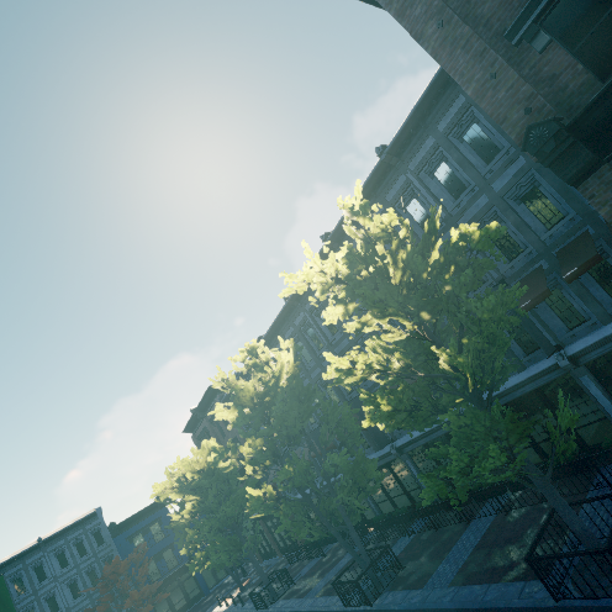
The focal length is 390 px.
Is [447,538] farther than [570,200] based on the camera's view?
Yes

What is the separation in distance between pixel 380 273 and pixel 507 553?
385 inches

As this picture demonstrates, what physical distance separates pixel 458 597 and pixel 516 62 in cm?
1393

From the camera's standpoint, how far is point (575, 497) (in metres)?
11.6

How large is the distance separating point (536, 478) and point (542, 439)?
7378 mm

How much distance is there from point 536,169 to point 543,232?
2003 millimetres

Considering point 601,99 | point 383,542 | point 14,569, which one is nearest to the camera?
point 601,99

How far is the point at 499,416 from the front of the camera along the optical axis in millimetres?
10569

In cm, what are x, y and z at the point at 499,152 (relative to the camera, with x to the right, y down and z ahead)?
(648, -511, 1289)

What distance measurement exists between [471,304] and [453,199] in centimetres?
795

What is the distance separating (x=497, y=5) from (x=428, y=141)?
20.3 feet

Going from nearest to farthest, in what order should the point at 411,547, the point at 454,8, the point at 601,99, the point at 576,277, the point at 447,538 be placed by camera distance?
the point at 601,99, the point at 454,8, the point at 576,277, the point at 447,538, the point at 411,547

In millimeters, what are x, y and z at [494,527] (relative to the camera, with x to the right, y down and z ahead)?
(6737, 7891, 13391)

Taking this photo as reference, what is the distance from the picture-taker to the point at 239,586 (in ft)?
103

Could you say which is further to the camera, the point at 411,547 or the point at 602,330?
the point at 411,547

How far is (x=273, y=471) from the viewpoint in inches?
1211

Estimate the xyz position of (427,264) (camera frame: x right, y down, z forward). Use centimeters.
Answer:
(281, -93, 886)

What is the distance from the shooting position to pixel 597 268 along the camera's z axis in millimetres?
11577

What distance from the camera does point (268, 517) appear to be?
1315 inches

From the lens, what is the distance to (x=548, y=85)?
8013 mm

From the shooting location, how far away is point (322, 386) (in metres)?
23.6

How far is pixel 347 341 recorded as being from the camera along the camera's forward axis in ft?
68.1

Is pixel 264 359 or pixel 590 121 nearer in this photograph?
pixel 590 121
